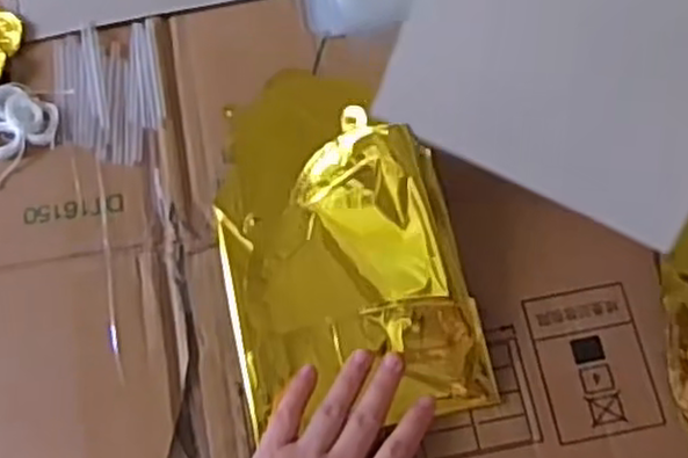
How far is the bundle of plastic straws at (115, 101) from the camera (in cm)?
57.0
